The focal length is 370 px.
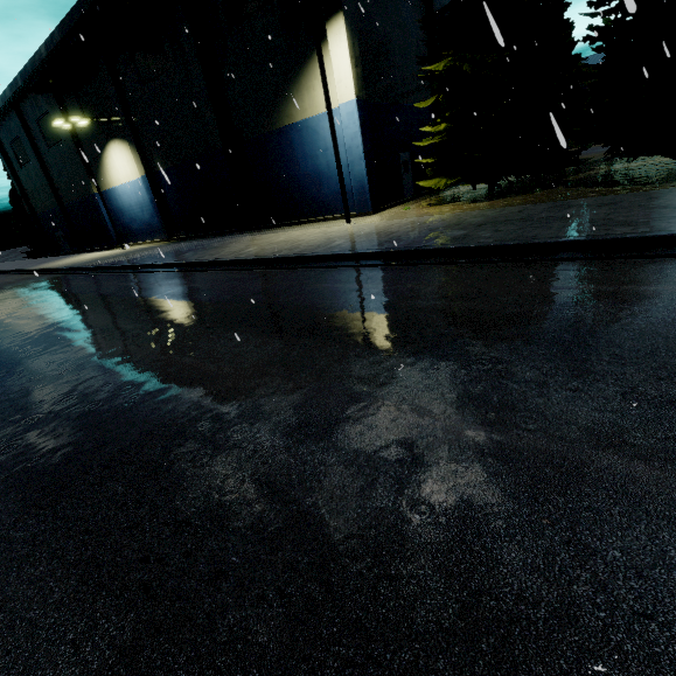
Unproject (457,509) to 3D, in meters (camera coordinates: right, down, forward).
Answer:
(0.80, 1.16, 2.51)

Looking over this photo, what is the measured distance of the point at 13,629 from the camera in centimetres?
231

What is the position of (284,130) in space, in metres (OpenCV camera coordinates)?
(-3.01, -11.57, 20.90)

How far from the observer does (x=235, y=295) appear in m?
9.34

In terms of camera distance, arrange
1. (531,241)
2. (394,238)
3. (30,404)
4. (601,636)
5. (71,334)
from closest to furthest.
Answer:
(601,636), (30,404), (531,241), (71,334), (394,238)

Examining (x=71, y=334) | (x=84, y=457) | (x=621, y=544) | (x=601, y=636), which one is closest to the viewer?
(x=601, y=636)

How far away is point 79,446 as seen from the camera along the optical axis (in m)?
4.16

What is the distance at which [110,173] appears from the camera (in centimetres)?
3327

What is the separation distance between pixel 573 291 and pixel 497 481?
4079 millimetres

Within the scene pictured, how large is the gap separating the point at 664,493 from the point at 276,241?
1513 centimetres

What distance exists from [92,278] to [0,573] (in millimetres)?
18973

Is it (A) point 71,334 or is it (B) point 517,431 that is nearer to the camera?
(B) point 517,431

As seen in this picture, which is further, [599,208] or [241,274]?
[241,274]

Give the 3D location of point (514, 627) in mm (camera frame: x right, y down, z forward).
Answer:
(867, 1428, 1836)

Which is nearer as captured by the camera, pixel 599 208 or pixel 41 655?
pixel 41 655

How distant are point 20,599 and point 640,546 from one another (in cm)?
390

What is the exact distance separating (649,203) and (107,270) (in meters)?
22.4

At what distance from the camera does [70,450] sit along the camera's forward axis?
413 centimetres

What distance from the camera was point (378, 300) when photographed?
686cm

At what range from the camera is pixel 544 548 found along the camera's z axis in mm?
2166

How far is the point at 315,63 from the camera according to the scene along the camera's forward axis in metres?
18.3

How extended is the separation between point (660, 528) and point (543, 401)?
1335 mm

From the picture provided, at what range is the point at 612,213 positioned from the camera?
8538mm
